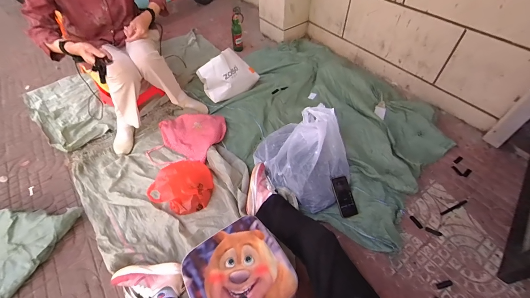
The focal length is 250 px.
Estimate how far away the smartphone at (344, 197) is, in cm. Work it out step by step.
Edges: (337, 177), (350, 216)
Physical size parallel to the image plane ≈ 17.4 cm
Size in the image = √((350 - 337)² + (216 - 177)²) = 41 px
Distance = focal length · physical size / size in the image = 250 · 17.4 / 41 = 106.1 cm
